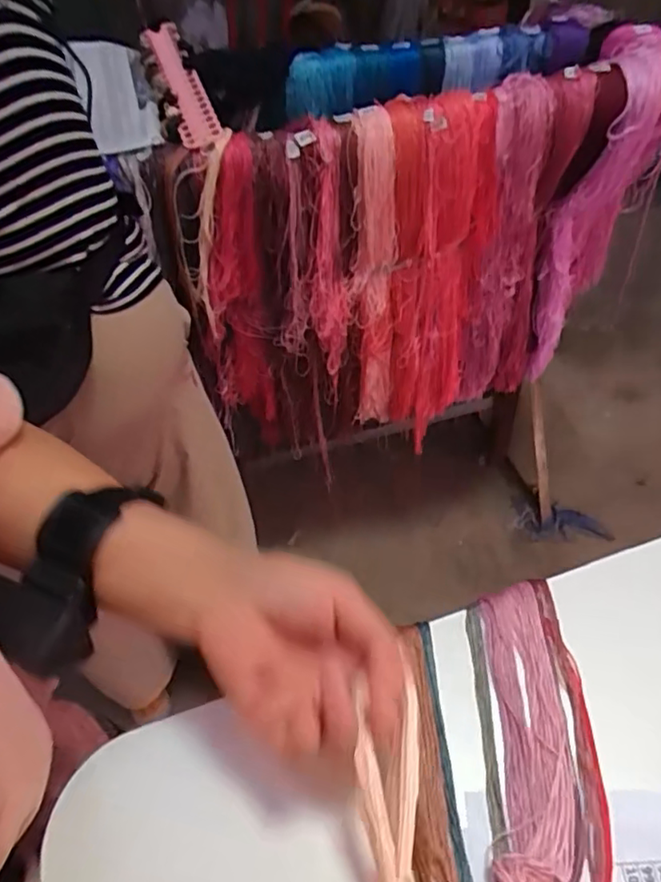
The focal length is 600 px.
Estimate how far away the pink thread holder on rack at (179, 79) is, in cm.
85.8
